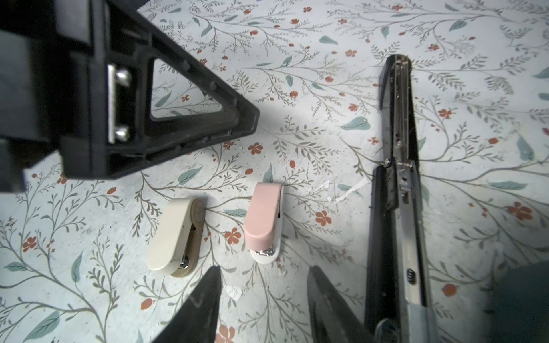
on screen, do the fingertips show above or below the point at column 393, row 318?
Above.

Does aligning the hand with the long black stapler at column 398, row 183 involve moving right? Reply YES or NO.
YES.

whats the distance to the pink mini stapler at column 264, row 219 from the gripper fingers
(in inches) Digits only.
2.1

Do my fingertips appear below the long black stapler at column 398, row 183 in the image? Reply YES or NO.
YES.

